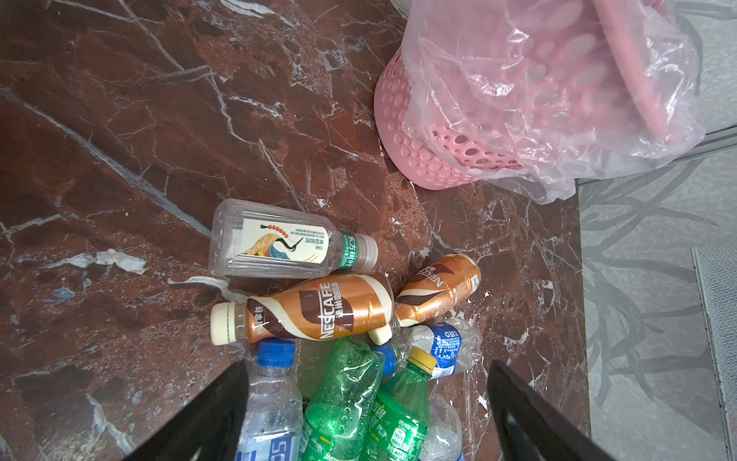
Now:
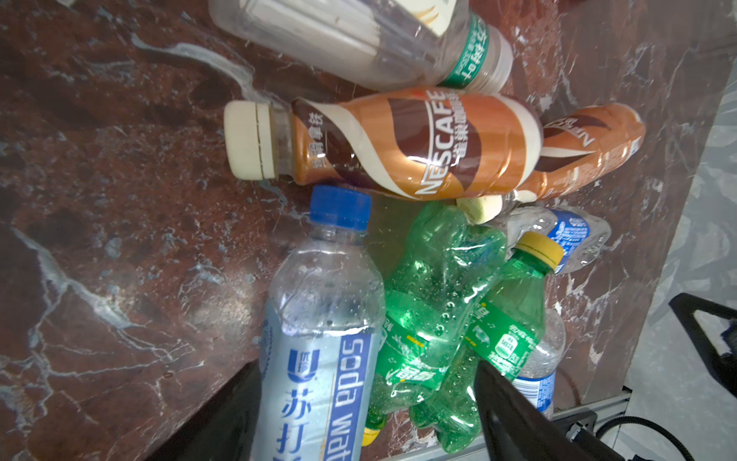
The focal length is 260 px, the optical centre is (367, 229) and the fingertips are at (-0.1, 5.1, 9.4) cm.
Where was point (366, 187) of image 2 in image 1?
[291, 338]
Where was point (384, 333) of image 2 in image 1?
[306, 436]
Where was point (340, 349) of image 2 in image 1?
[270, 449]
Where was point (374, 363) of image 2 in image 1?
[295, 459]
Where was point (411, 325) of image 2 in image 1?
[322, 428]
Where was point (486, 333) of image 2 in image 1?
[385, 429]
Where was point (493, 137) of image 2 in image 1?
[358, 302]
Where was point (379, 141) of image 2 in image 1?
[294, 314]
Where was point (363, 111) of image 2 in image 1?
[284, 299]
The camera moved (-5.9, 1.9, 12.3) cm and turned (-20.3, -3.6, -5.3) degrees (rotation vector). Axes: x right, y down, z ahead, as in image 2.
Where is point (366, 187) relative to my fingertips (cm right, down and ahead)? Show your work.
Same point in image 1: (291, 338)
Lens distortion: small
Corrected for the turn = (291, 338) rotated by (20.3, 3.6, 5.3) degrees = (309, 233)
Shift in x = 309 - 366 = -57 px
Pixels from centre = 309 - 367 = -58 px
Depth = (focal length * move right - pixels from centre * move ahead) / shift = (260 * (-5.9) - (-58) * 12.3) / (-57) = (-1534 - (-713.4)) / (-57) = -820.6 / (-57) = 14.4 cm
Right of the camera = (x - centre x) * depth / focal length = (366 - 367) * 14.4 / 260 = -0.1 cm
Down from the camera = (y - centre y) * depth / focal length = (187 - 229) * 14.4 / 260 = -2.3 cm
Offset = (right, down, depth) - fingertips = (-0.1, -2.3, 14.4) - (-0.1, 5.1, 9.4) = (0.0, -7.4, 5.0) cm
Between the fingers? no
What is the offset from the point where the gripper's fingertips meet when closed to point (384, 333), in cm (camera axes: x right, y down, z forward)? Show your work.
Same point in image 1: (306, 436)
Lens distortion: small
Corrected for the turn = (306, 436) rotated by (20.3, 3.6, 5.3) degrees = (321, 309)
Shift in x = 321 - 384 = -63 px
Pixels from centre = 321 - 367 = -46 px
Depth = (focal length * move right - pixels from centre * move ahead) / shift = (260 * (-5.9) - (-46) * 12.3) / (-63) = (-1534 - (-565.8)) / (-63) = -968.2 / (-63) = 15.4 cm
Right of the camera: about 1.0 cm
Down from the camera: about 5.7 cm
Offset = (right, down, depth) - fingertips = (1.0, 5.7, 15.4) - (-0.1, 5.1, 9.4) = (1.1, 0.6, 6.0) cm
Between the fingers? no
